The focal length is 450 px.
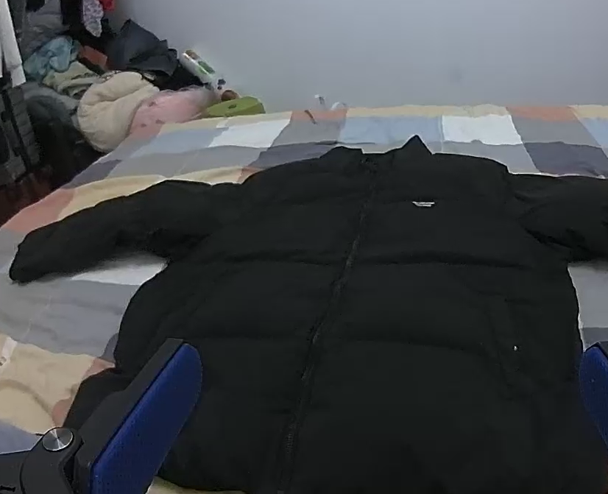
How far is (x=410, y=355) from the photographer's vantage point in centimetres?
41.1

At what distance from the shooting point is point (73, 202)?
1019 mm

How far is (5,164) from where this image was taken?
66.59 inches

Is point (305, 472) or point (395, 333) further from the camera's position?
point (395, 333)

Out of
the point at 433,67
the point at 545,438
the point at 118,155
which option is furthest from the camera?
the point at 433,67

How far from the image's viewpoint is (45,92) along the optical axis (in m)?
1.891

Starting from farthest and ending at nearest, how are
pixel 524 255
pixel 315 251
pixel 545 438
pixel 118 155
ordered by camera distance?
pixel 118 155
pixel 315 251
pixel 524 255
pixel 545 438

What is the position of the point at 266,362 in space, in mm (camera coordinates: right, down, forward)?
(-39, 114, 440)

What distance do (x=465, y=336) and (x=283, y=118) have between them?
975mm

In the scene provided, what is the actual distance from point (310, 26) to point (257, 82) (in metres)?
0.407

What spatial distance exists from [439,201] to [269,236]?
0.267 metres

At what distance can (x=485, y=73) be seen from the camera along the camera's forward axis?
6.162 ft

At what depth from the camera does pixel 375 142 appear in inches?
40.05

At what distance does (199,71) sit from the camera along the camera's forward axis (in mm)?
2177

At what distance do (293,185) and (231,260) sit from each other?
214 mm

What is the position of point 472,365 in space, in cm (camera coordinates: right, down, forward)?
(15.5, 11.4, 39.4)

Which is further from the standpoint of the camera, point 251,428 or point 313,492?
point 251,428

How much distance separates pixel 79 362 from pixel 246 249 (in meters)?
0.299

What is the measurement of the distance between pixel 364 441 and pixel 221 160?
0.853m

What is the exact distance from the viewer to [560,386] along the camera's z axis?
0.357 metres

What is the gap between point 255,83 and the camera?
2223mm

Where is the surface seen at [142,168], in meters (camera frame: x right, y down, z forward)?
(-0.429, -0.194, 1.122)

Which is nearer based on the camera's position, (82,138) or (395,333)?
(395,333)
